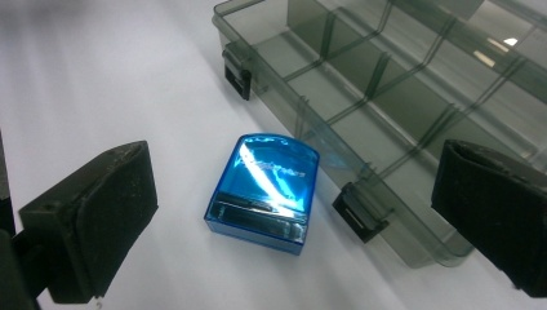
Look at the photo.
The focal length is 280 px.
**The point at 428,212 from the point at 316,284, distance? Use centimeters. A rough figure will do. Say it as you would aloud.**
Seven centimetres.

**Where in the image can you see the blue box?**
265,190

